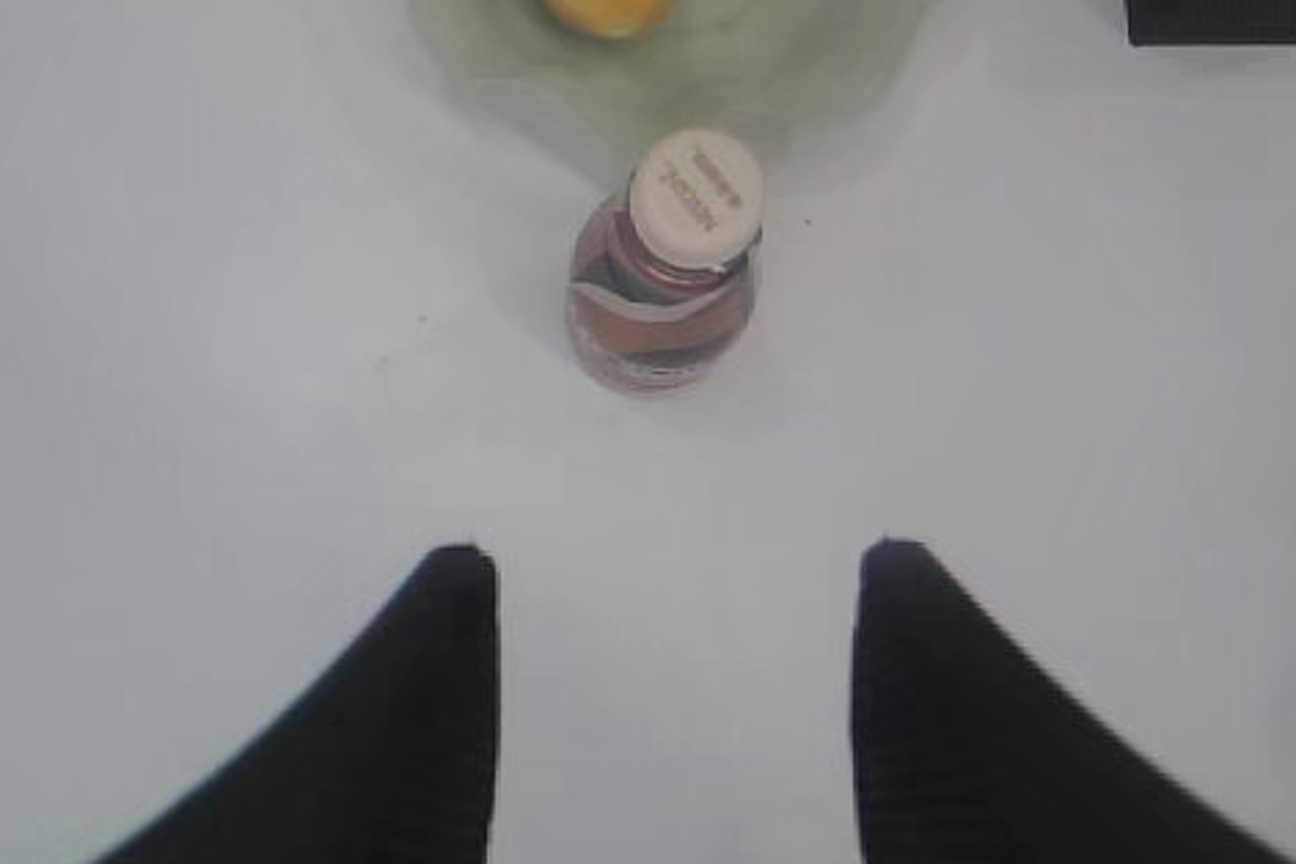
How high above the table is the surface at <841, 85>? It's 4 centimeters up.
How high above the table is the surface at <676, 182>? It's 17 centimeters up.
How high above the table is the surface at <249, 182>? It's 0 centimeters up.
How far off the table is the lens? The camera is at 47 centimeters.
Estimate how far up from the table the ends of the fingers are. The drop is 34 centimeters.
